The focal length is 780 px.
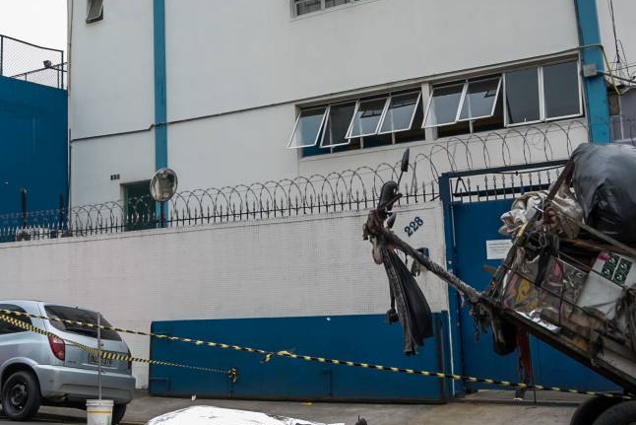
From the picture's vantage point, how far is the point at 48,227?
15.8 meters

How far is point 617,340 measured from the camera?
5.16m

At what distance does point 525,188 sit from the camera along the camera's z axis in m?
11.4

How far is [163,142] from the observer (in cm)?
1843

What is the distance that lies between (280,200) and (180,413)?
20.5ft

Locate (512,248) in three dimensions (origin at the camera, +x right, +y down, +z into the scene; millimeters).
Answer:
(1395, 261, 5554)

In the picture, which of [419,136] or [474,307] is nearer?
[474,307]

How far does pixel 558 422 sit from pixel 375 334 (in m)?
2.91

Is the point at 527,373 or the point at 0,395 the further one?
the point at 0,395

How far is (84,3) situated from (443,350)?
47.8 ft

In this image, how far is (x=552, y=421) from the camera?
915 cm

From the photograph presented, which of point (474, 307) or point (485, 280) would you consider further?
point (485, 280)

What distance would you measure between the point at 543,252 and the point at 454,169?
8.03 m

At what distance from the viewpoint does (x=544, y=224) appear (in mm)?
5376

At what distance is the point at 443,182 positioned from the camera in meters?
11.5

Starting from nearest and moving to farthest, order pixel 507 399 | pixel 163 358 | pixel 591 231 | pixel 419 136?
pixel 591 231, pixel 507 399, pixel 163 358, pixel 419 136

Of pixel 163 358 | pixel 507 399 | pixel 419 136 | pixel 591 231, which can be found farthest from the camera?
pixel 419 136

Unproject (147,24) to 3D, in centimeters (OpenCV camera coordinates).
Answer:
(-411, -453, 1933)

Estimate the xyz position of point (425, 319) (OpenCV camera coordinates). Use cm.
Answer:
(85, 84, 610)

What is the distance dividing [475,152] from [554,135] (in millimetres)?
1475

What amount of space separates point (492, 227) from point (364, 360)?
264 cm

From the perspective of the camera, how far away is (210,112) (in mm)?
17767

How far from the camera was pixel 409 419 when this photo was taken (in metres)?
10.0
